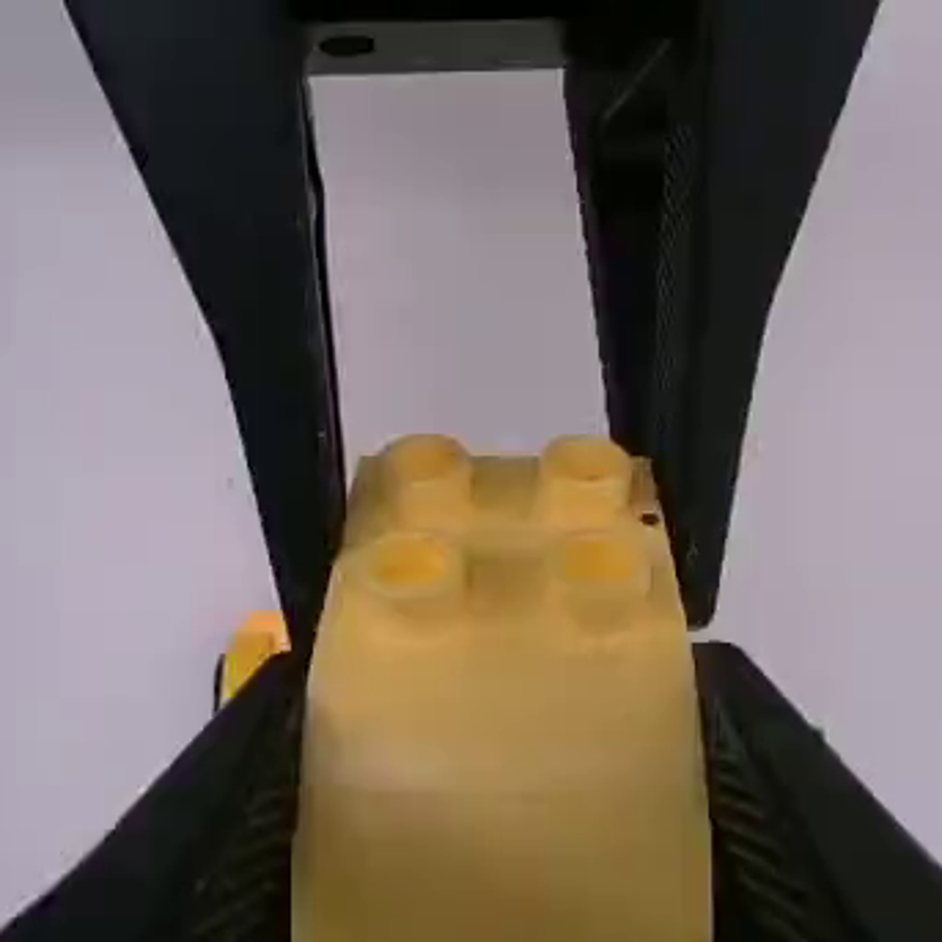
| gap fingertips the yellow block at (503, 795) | 1.3 centimeters |
